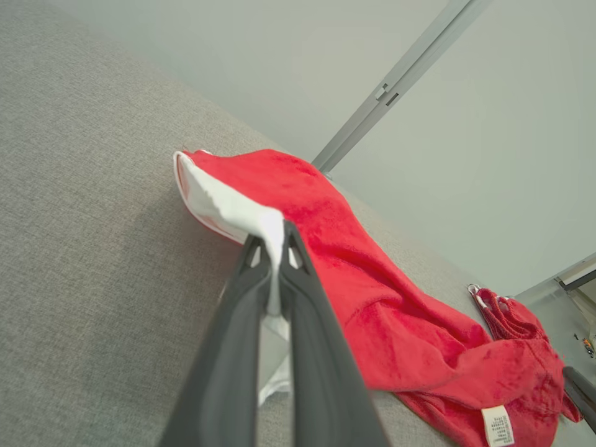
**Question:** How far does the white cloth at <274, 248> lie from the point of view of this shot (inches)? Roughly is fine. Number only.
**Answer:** 3

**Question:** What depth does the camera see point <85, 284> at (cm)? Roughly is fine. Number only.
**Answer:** 15

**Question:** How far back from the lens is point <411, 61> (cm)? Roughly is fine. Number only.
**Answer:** 66

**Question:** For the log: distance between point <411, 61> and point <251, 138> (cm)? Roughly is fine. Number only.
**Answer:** 46

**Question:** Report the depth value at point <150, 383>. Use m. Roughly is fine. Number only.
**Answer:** 0.15

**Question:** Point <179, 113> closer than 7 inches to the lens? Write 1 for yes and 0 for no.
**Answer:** 0

